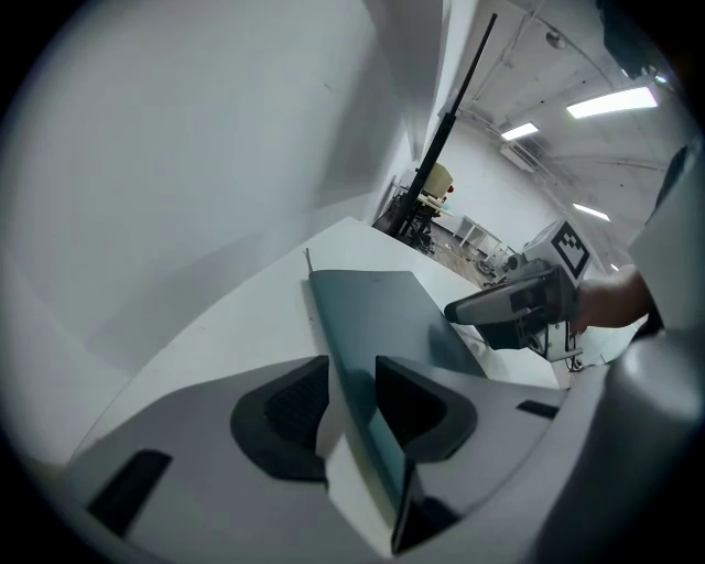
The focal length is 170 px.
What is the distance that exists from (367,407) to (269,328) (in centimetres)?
10.4

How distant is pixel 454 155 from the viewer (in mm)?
3305

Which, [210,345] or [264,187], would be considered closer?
[210,345]

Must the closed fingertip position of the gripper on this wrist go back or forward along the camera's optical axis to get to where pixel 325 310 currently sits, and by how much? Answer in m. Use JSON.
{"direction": "forward", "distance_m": 0.043}

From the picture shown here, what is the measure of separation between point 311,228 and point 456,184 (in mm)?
4823

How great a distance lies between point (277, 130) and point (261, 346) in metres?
0.380

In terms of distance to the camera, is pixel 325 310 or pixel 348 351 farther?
pixel 325 310

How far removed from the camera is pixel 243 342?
0.115 meters

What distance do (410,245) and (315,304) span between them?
8.301 ft

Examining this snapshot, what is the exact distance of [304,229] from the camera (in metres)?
0.617

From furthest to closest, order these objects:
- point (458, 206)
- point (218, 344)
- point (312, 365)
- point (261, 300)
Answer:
point (458, 206) > point (261, 300) > point (218, 344) > point (312, 365)

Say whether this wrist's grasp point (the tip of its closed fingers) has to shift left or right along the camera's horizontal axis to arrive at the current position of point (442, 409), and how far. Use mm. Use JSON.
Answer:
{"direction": "right", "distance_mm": 25}

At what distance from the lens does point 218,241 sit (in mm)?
275

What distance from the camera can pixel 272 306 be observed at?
0.487 feet

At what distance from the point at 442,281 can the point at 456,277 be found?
3.36 inches

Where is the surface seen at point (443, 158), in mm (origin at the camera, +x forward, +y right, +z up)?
(3431, 2405, 3144)

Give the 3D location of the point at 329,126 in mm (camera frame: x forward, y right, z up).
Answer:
(375, -61, 439)

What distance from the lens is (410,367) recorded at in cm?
7.6

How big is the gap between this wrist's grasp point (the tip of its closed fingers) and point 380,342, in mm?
29

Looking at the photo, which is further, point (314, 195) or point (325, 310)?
point (314, 195)

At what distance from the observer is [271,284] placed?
0.167 metres

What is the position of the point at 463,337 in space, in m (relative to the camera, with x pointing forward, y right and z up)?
(0.202, 0.159, -0.084)

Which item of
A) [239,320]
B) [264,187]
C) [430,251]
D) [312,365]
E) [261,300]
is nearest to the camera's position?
[312,365]

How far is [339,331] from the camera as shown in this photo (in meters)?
0.140

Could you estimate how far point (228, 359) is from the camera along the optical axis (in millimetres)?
100

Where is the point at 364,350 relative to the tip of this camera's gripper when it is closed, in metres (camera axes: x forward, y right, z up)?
(0.016, 0.002, -0.005)

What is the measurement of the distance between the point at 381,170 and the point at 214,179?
1.325m
